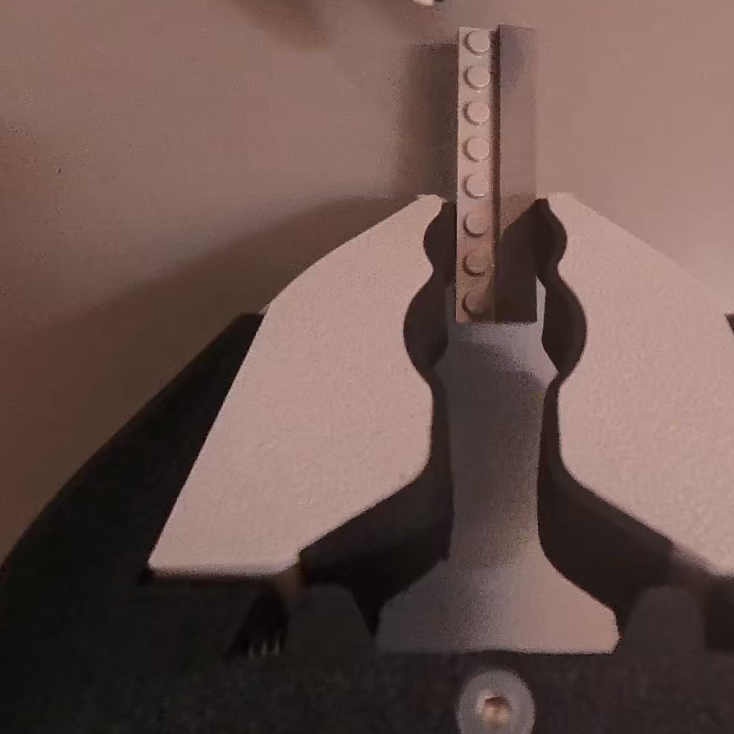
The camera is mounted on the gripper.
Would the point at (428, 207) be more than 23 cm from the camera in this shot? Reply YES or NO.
NO

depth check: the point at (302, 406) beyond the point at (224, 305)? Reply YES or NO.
NO

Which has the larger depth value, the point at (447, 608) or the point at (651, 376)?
The point at (447, 608)

